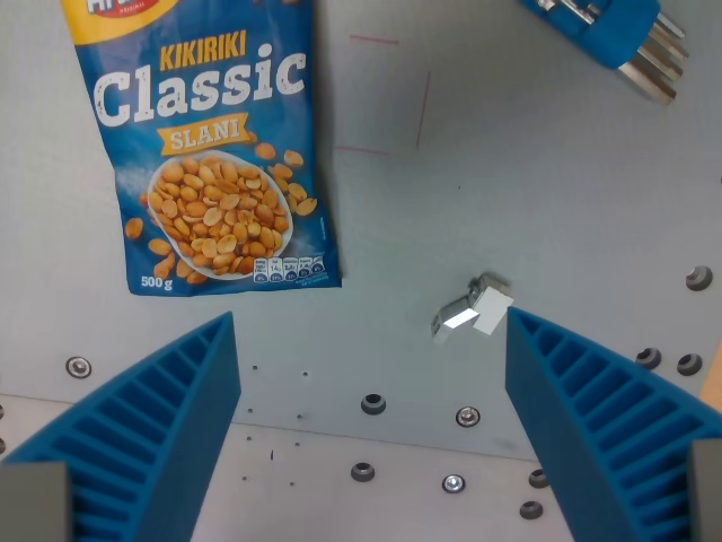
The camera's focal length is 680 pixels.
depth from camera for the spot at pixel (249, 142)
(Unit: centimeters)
39.4 cm.

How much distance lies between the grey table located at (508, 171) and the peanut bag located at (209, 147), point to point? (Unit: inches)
I'd say 7.3 in.

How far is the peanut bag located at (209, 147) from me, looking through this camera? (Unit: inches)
I'd estimate 15.7 in.

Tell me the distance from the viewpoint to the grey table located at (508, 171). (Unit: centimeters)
Roughly 43.3 cm from the viewpoint.

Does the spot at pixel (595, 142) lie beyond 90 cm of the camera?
no

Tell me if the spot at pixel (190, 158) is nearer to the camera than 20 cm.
no

